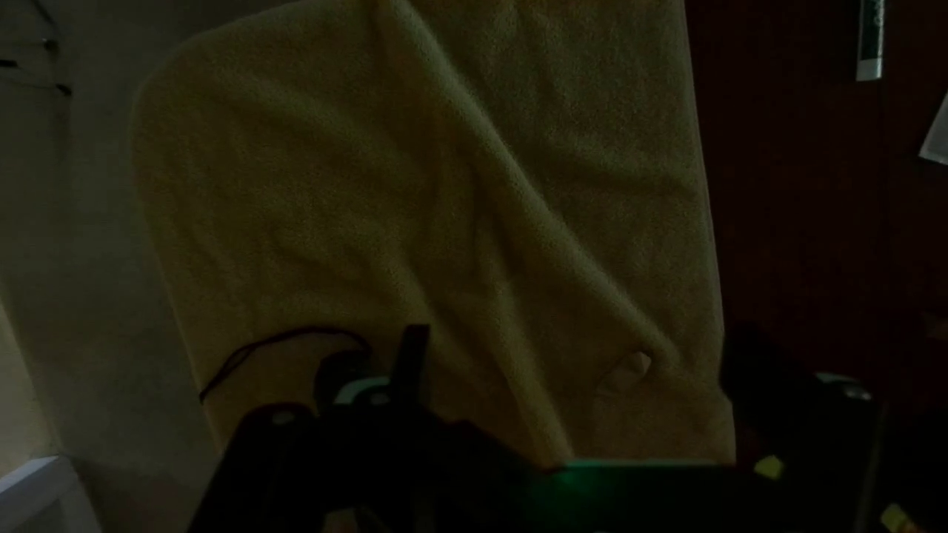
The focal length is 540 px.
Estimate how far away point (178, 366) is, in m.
1.605
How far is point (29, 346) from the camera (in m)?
1.663
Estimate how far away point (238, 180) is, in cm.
58.9
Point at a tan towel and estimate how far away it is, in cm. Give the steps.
Pixel: (419, 158)
Opposite edges: (153, 237), (710, 226)
Apparent span = √((710 - 153)² + (237 - 226)²) = 557 px
Actual span ≈ 60.6 cm
Depth = focal length · actual span / apparent span = 540 · 60.6 / 557 = 58.8 cm
